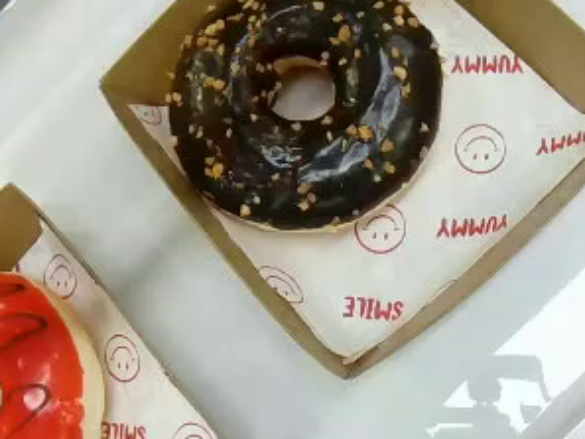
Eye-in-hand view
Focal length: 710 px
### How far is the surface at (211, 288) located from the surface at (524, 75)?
135 mm.

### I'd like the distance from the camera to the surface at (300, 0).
229 mm.

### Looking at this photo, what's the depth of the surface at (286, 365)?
242 mm.

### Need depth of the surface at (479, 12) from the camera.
247 mm.

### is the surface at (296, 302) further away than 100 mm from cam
Yes.

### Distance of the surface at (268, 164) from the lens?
227 mm.

